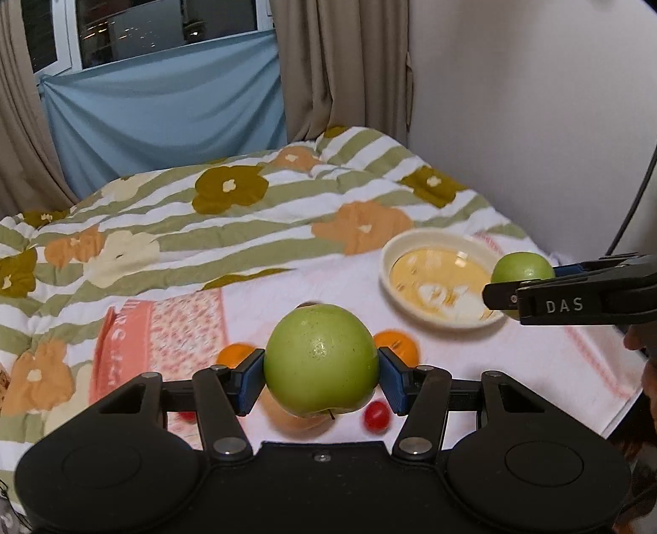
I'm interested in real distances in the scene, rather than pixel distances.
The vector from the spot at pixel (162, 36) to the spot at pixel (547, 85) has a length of 1.555 m.
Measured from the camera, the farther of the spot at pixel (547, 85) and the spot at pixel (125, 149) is the spot at pixel (125, 149).
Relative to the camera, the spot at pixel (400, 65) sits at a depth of 1.269 m.
